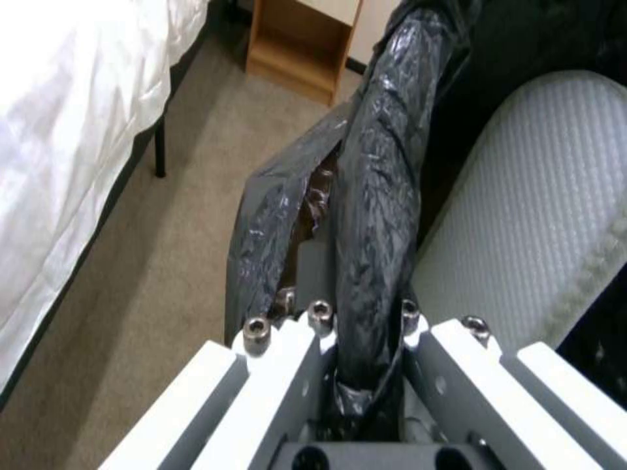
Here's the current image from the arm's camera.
The distance of the floor @ [164, 261] from the surface at [108, 49] is about 49.3 centimeters.
In this photo, of the surface at [345, 386] and the floor @ [164, 261], the one closer to the camera is the surface at [345, 386].
The range from the camera to the surface at [65, 20] is 27.8 centimeters.
As far as I can tell, the surface at [108, 49] is 34.2 centimeters from the camera.
